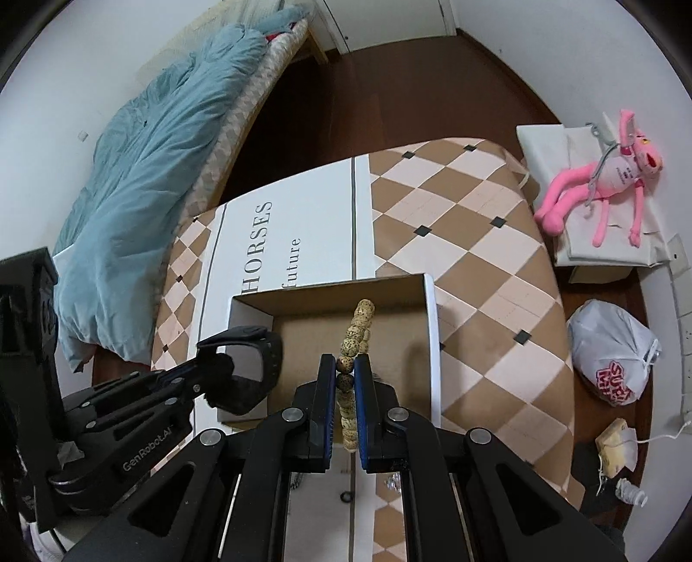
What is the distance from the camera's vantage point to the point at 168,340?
1.151ft

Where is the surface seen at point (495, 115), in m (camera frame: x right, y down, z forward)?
(0.634, -0.749, 0.794)

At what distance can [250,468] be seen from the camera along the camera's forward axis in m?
0.054

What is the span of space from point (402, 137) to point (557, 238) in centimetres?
72.8

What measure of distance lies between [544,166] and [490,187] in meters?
0.430

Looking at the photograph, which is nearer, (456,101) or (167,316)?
(167,316)

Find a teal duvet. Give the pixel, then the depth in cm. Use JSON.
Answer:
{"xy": [143, 194], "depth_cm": 36.9}

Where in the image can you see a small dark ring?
[344, 496]

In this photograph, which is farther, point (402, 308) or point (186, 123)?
point (186, 123)

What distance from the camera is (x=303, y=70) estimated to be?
1504mm

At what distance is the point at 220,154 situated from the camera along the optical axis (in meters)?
0.546

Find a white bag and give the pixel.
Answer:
(613,363)

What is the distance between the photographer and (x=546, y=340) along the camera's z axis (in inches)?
7.25

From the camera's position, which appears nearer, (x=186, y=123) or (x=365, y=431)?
(x=365, y=431)

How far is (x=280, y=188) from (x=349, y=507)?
0.410 meters

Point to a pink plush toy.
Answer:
[606, 185]

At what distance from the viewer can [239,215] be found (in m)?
0.378

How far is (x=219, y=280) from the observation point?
0.346 m

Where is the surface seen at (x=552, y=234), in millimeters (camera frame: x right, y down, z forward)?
(396, -113, 383)

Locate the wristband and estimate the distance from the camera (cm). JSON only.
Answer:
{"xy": [272, 346], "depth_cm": 15.0}

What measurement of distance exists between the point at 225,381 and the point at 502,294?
0.236 metres

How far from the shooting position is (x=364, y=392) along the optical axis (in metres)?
0.093
